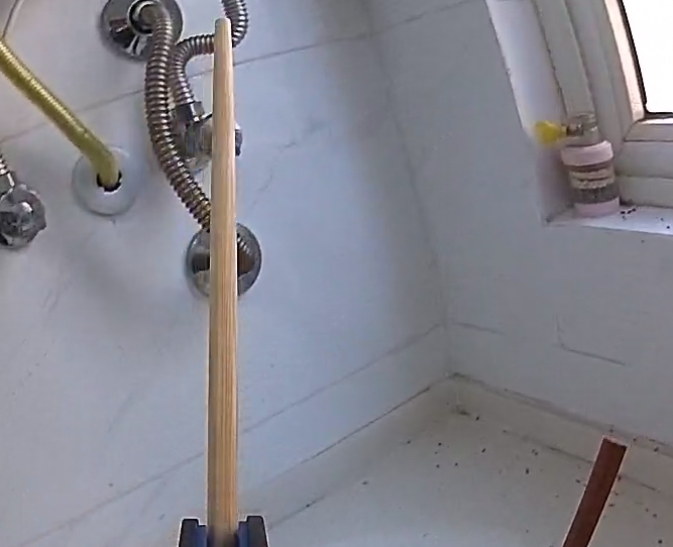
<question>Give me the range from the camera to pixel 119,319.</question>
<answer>around 46.1 cm</answer>
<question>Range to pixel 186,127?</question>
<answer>around 41.3 cm</answer>
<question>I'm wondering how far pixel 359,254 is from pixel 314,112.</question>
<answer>around 13.8 cm</answer>
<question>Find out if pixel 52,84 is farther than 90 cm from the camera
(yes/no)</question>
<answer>no</answer>
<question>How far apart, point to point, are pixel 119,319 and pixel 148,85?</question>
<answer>around 18.5 cm</answer>
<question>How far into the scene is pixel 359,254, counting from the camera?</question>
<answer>around 58.5 cm</answer>
